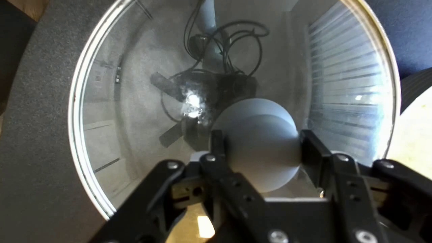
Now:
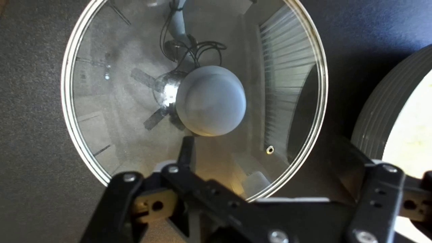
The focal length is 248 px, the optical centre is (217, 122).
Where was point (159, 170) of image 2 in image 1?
on the gripper
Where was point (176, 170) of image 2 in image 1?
on the gripper
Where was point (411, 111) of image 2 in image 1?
[403, 129]
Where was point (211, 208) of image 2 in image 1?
on the gripper
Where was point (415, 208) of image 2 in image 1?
on the gripper
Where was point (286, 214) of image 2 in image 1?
on the gripper
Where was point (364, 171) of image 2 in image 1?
on the gripper
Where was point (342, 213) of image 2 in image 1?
on the gripper
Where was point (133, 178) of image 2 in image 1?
on the gripper
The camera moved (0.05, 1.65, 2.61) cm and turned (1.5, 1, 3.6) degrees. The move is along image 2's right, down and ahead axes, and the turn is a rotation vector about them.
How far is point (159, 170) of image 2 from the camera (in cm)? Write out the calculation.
In image 1: it moves with the camera, so can't triangulate
Estimated depth: about 11.9 cm
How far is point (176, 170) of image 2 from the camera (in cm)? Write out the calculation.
In image 1: it moves with the camera, so can't triangulate
Estimated depth: about 11.5 cm
